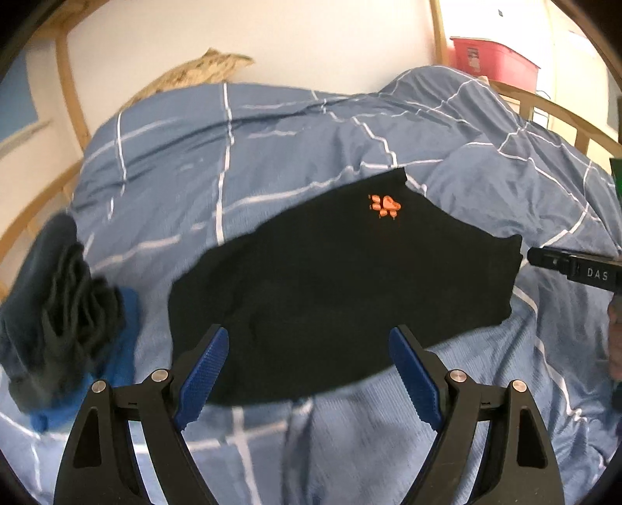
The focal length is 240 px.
- Farther one, the blue bed cover at <233, 155> or the orange paw logo at <385, 205>?
= blue bed cover
- Guess how far the point at <350, 407> is from the lens. I need it in cm. Round it.
= 15
- Camera distance of the point at <412, 262> (cm)? Round it.
= 21
- The point at <318, 197> — depth (cm)? Round it.
= 29
- How far does the point at <306, 135> lie from the point of view of this shot (cm)? Round it.
= 45
- what depth is the point at <213, 114> at
I need it in cm. Round it.
= 54
- Is it the point at <418, 169> or the point at <427, 140> that's closer to the camera?
= point at <418, 169>
